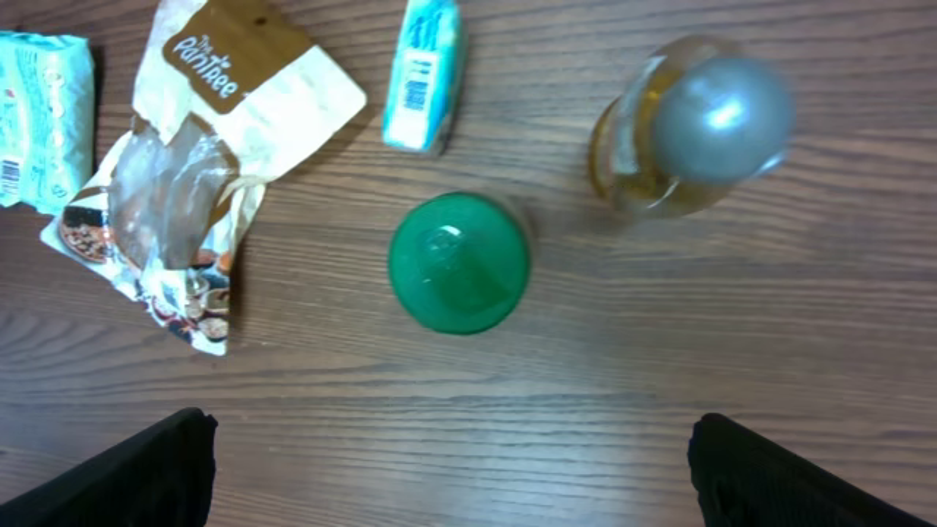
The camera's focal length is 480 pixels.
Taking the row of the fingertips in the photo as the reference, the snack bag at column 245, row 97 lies above it.
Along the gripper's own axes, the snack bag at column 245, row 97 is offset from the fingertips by 12.1cm left, 4.5cm up and 19.8cm forward.
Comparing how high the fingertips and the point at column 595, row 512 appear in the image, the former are higher.
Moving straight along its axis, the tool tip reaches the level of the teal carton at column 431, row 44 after 18.6cm.
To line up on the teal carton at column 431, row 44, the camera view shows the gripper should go up.
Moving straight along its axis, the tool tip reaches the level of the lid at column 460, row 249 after 12.5cm.
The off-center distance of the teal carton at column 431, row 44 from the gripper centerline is 1.8cm left.
